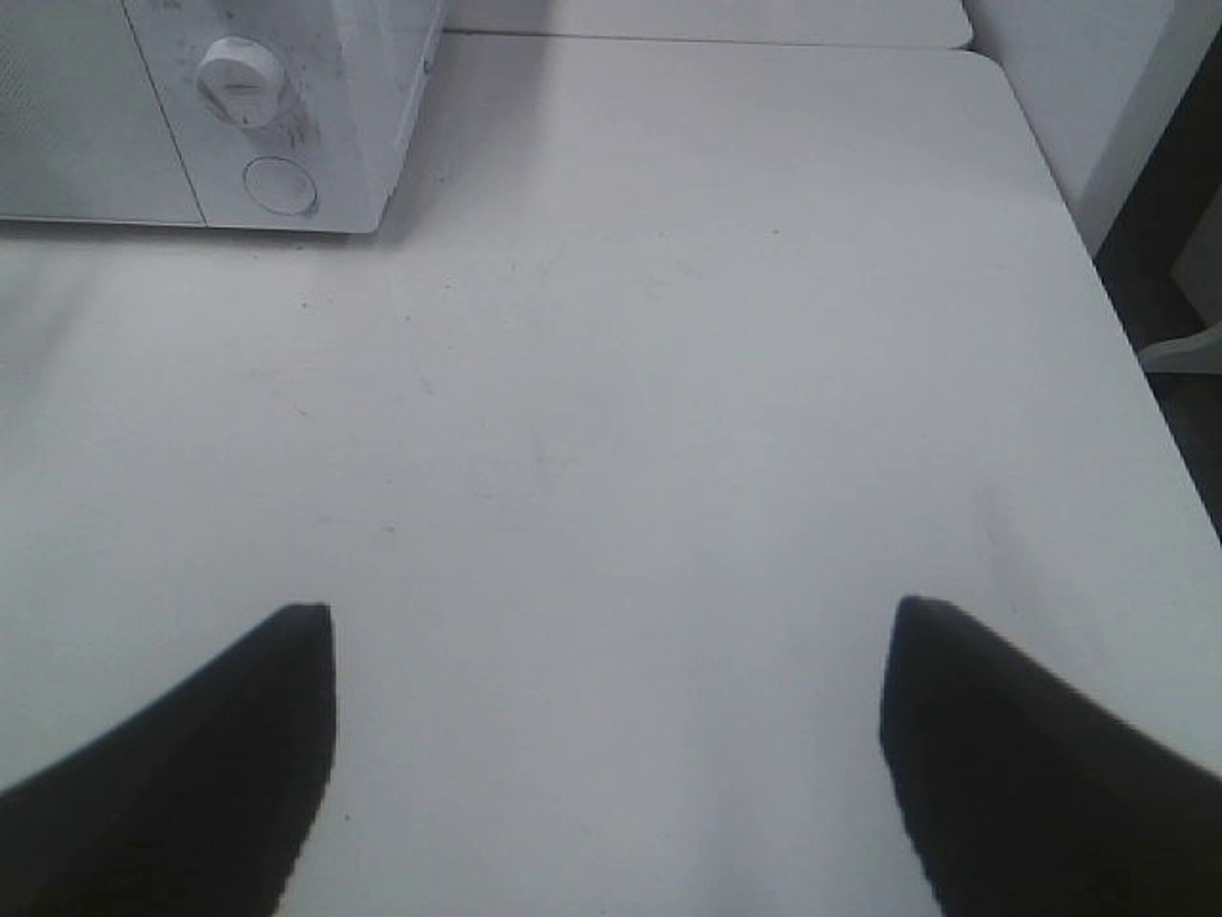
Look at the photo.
> Does the round button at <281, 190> measure more than 0.024 meters in width?
A. Yes
B. No
A.
> Give the horizontal direction the round button has to move in to be centred in the image.
A. right
B. left
A.
> Right or left? Which way must the microwave at <180, 113> be moved for it to appear horizontally centred in the photo?
A. left
B. right
B.
